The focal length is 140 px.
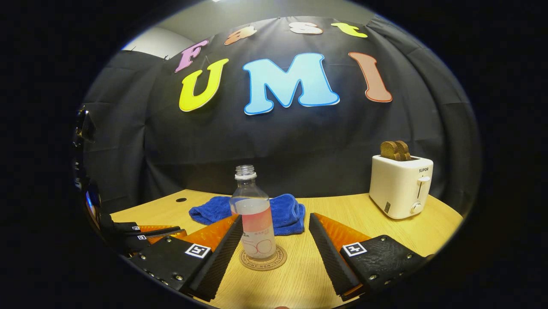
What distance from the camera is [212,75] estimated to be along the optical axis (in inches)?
21.04

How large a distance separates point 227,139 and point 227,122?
83 millimetres

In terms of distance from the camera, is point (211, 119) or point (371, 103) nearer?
point (371, 103)

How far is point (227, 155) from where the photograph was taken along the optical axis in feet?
1.79

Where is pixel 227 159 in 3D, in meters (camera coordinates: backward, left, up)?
(-0.549, 0.194, -0.003)

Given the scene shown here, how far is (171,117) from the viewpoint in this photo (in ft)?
1.98

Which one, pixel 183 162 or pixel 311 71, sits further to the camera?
pixel 183 162

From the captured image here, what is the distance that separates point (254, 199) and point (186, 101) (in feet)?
2.41

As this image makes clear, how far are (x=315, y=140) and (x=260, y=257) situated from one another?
1.370ft

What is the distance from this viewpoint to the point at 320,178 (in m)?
0.47

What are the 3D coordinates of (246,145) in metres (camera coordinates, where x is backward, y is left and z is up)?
(-0.520, 0.110, 0.055)

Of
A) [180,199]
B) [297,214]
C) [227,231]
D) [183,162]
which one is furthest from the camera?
[183,162]

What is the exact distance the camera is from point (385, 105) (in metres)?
0.37

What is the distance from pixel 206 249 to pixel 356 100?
1.887 feet

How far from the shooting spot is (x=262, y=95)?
479mm

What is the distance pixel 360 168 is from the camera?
43.4 cm

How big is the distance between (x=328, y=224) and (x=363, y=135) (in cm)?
43.4

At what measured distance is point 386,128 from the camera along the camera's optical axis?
1.262ft

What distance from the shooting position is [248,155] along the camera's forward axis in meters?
0.52

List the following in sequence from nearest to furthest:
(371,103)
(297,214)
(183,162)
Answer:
(297,214) → (371,103) → (183,162)

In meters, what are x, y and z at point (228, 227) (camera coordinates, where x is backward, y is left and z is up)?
(-0.113, 0.045, -0.075)

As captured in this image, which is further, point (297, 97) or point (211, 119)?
point (211, 119)

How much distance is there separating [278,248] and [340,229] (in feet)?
0.61
